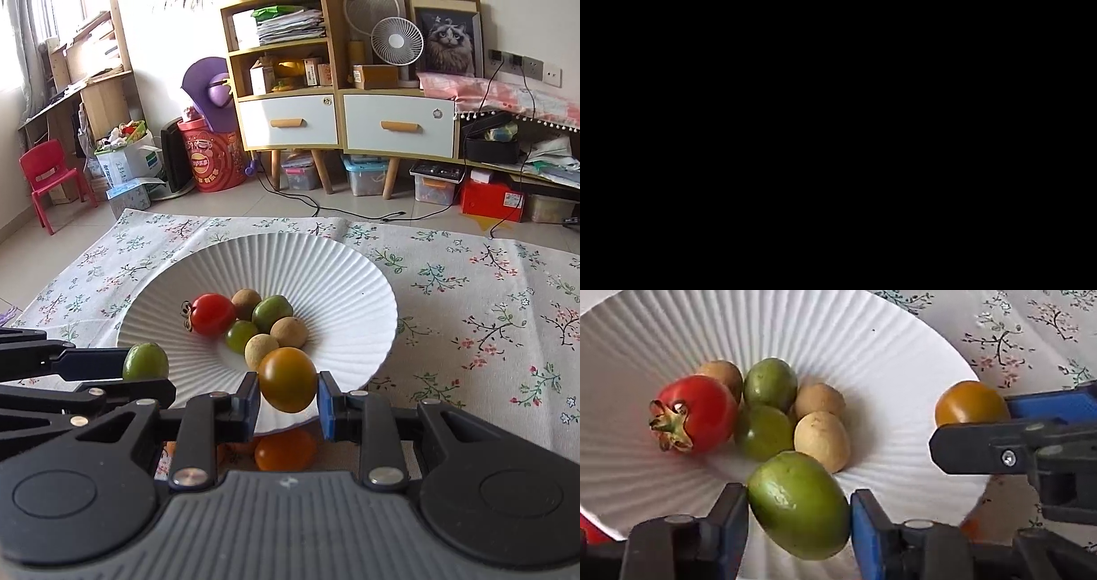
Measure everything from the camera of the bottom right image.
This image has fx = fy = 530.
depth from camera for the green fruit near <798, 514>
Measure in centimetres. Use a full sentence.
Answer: From the viewpoint of this photo, the green fruit near <798, 514> is 14.2 centimeters away.
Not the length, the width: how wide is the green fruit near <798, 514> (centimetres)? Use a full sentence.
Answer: To grasp the green fruit near <798, 514>, the gripper must open about 2.5 centimeters.
